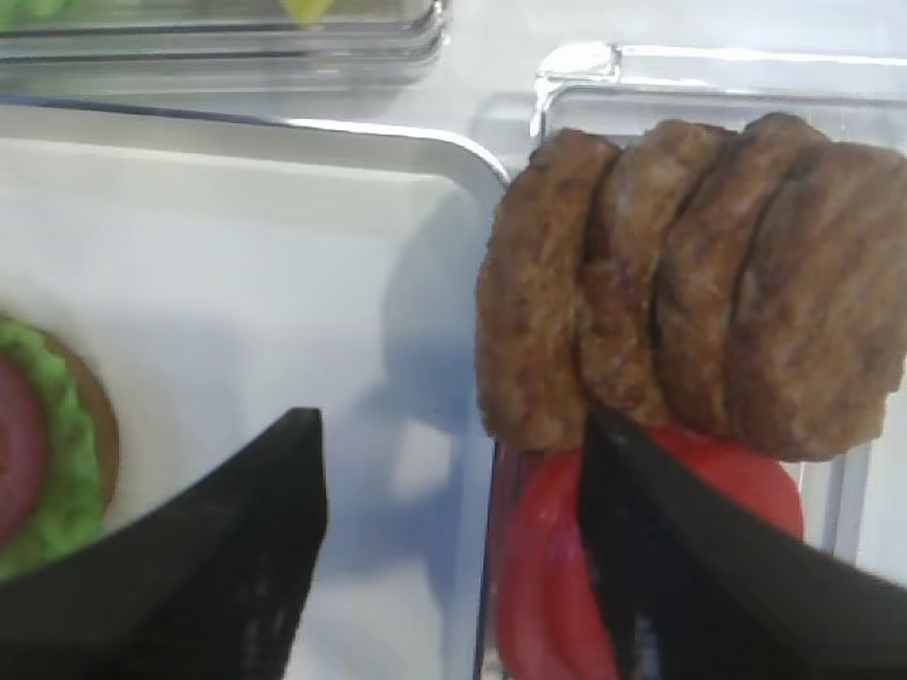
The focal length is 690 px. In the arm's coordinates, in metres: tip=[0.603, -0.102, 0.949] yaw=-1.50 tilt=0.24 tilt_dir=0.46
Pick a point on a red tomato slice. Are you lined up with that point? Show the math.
Red tomato slice: pixel (23, 418)
Spot straight below the gripper: (469, 398)
Gap right in the picture ≈ -0.139 m
Gap up in the picture ≈ -0.021 m
Picture right, in the arm's axes = (cos(yaw), sin(yaw)) = (cos(-1.50), sin(-1.50)) = (0.071, -0.997)
Picture up, in the arm's axes = (-sin(yaw), cos(yaw)) = (0.997, 0.071)
Move = gap right · picture right + gap up · picture up = -0.139 · (0.071, -0.997) + (-0.021) · (0.997, 0.071) = (-0.031, 0.137) m
Target = tip + move = (0.603, -0.102) + (-0.031, 0.137) = (0.572, 0.035) m
Length of the move = √((-0.031)² + 0.137²) = 0.140 m
Lined up (within 0.02 m)? 0.140 ≥ 0.02, so no
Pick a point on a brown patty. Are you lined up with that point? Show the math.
Brown patty: pixel (817, 339)
Spot straight below the gripper: (469, 398)
Gap right in the picture ≈ 0.083 m
Gap up in the picture ≈ 0.013 m
Picture right, in the arm's axes = (cos(yaw), sin(yaw)) = (cos(-1.50), sin(-1.50)) = (0.071, -0.997)
Picture up, in the arm's axes = (-sin(yaw), cos(yaw)) = (0.997, 0.071)
Move = gap right · picture right + gap up · picture up = 0.083 · (0.071, -0.997) + 0.013 · (0.997, 0.071) = (0.019, -0.082) m
Target = tip + move = (0.603, -0.102) + (0.019, -0.082) = (0.622, -0.184) m
Length of the move = √(0.019² + (-0.082)²) = 0.084 m
Lined up (within 0.02 m)? 0.084 ≥ 0.02, so no
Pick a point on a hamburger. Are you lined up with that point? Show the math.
Hamburger: pixel (58, 421)
Spot straight below the gripper: (469, 398)
Gap right in the picture ≈ -0.131 m
Gap up in the picture ≈ -0.024 m
Picture right, in the arm's axes = (cos(yaw), sin(yaw)) = (cos(-1.50), sin(-1.50)) = (0.071, -0.997)
Picture up, in the arm's axes = (-sin(yaw), cos(yaw)) = (0.997, 0.071)
Move = gap right · picture right + gap up · picture up = -0.131 · (0.071, -0.997) + (-0.024) · (0.997, 0.071) = (-0.033, 0.129) m
Target = tip + move = (0.603, -0.102) + (-0.033, 0.129) = (0.570, 0.027) m
Length of the move = √((-0.033)² + 0.129²) = 0.133 m
Lined up (within 0.02 m)? 0.133 ≥ 0.02, so no
